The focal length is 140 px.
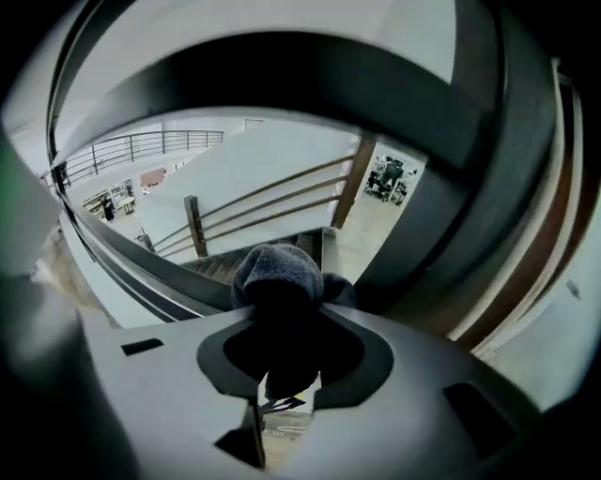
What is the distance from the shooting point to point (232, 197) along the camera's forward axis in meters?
1.635

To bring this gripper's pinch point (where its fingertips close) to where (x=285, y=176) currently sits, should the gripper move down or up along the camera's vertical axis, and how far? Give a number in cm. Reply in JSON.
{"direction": "up", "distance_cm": 68.2}

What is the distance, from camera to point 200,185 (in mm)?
1619

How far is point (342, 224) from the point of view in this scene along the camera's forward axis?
1.483m

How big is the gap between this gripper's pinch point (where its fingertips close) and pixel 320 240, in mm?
1294

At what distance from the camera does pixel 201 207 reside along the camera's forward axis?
1.791m

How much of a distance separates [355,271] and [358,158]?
97.3 cm

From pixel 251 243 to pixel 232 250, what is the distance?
0.388 m

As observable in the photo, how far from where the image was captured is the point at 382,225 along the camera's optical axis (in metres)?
2.015

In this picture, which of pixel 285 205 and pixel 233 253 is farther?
pixel 233 253

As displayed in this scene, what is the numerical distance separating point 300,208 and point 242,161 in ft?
2.744

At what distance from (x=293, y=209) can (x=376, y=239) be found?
104.8 centimetres

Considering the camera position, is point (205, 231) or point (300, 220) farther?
point (205, 231)

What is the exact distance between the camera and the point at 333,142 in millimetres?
1167

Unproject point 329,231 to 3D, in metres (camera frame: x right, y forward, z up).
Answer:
(0.312, 1.481, 0.062)

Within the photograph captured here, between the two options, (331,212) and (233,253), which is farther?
(233,253)

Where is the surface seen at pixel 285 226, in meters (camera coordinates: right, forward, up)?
(-0.174, 1.678, 0.125)

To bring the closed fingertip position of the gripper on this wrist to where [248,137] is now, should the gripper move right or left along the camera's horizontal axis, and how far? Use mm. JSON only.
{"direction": "left", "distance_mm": 527}

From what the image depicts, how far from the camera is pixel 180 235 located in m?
2.136

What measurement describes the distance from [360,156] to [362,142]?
0.116m

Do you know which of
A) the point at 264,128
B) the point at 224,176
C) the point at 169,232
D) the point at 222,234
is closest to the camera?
the point at 264,128

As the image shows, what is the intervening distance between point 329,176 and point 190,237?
2355mm

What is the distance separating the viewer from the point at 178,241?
2174 millimetres

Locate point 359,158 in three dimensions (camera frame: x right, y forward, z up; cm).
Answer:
(52.7, 111.4, 69.3)

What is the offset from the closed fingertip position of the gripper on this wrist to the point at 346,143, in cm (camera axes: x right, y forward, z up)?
(44.9, 104.7, 92.4)

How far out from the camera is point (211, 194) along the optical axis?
1.661m

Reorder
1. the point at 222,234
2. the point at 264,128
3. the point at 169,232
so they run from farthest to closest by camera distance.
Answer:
the point at 169,232 > the point at 222,234 > the point at 264,128
